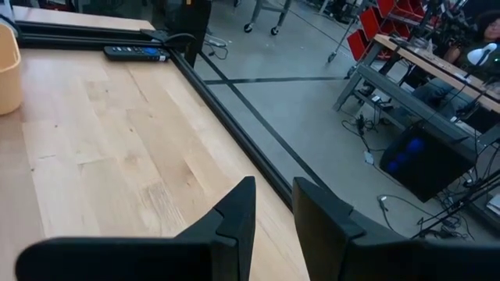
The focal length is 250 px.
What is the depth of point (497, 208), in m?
2.045
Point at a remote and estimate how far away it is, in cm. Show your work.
Pixel: (120, 54)
Endpoints: (104, 52), (168, 54)
Size in pixels = sqrt((168 - 104)**2 + (54 - 52)**2) = 64 px
True size ~ 13.6 cm
Depth = focal length * true size / size in pixels = 250 * 13.6 / 64 = 53.1 cm
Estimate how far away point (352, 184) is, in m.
1.922
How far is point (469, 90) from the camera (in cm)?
186.2
